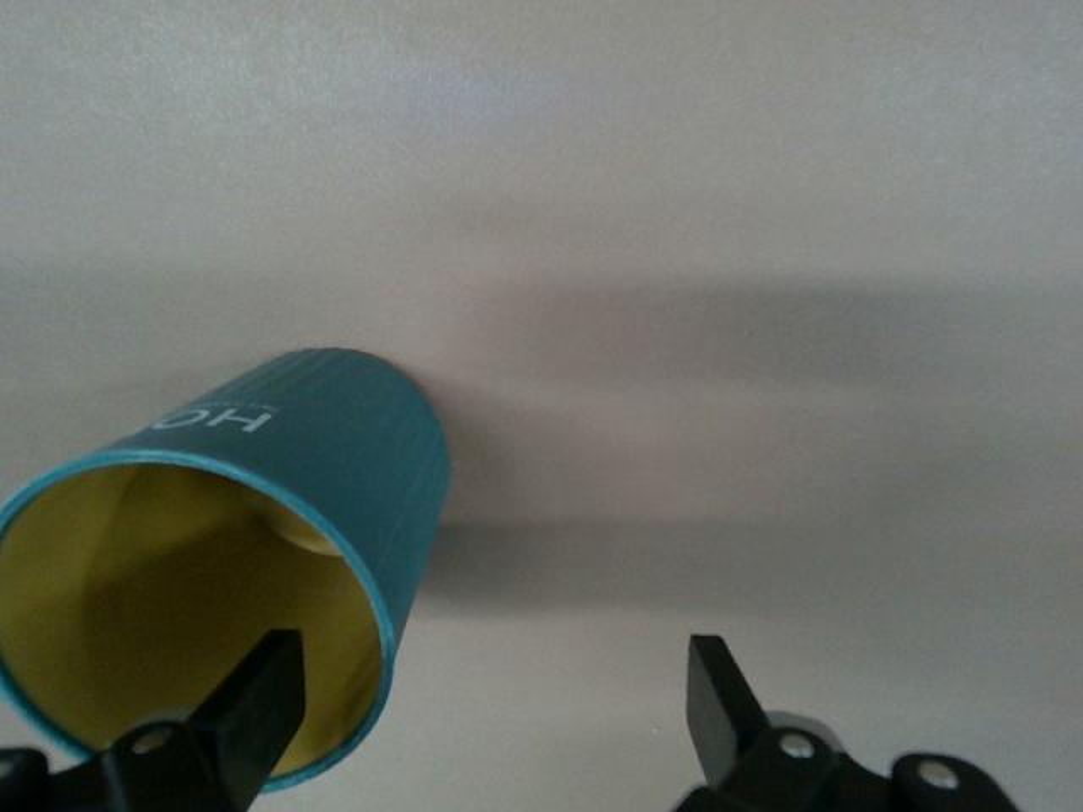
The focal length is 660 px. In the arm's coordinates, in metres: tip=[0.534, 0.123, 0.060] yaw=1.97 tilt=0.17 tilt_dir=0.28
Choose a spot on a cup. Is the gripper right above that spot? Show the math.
Cup: pixel (320, 491)
Where the gripper would land: (516, 527)
Gap right in the image ≈ -0.032 m
Gap up in the image ≈ 0.052 m
Image right, in the arm's axes = (cos(yaw), sin(yaw)) = (cos(1.97), sin(1.97)) = (-0.389, 0.921)
Image up, in the arm's axes = (-sin(yaw), cos(yaw)) = (-0.921, -0.389)
Move = gap right · image right + gap up · image up = -0.032 · (-0.389, 0.921) + 0.052 · (-0.921, -0.389) = (-0.035, -0.050) m
Goal = tip + move = (0.534, 0.123) + (-0.035, -0.050) = (0.499, 0.073) m
Distance to move = √((-0.035)² + (-0.050)²) = 0.061 m
Lined up (within 0.02 m)? 0.061 ≥ 0.02, so no
